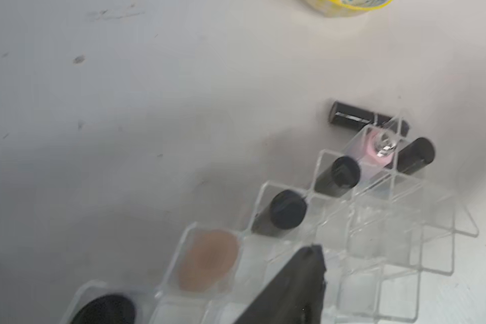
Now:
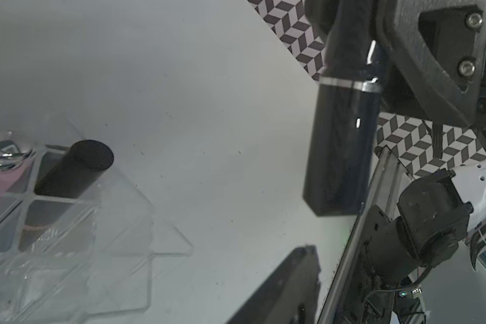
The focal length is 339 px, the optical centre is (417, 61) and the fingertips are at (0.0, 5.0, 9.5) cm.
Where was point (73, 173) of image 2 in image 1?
[413, 160]
